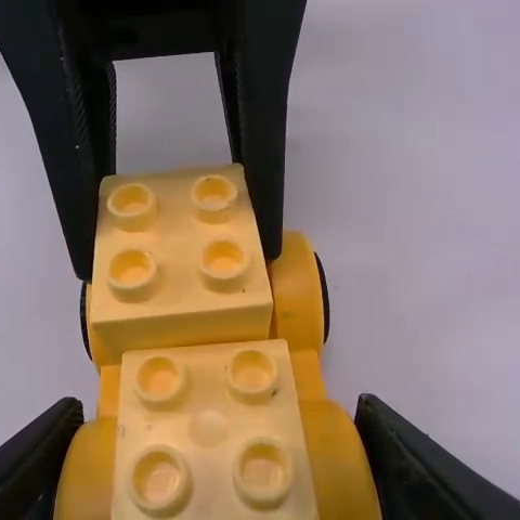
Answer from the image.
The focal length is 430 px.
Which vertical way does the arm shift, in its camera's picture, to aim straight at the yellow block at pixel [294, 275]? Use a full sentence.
For the fingers to point right at the yellow block at pixel [294, 275], the wrist-cam view says move up.
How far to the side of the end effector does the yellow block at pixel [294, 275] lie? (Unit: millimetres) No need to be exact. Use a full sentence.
With respect to the gripper tips, the lateral displacement of the yellow block at pixel [294, 275] is 18 mm right.
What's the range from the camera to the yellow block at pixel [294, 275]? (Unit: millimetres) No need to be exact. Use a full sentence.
In this image, the depth of the yellow block at pixel [294, 275] is roughly 99 mm.
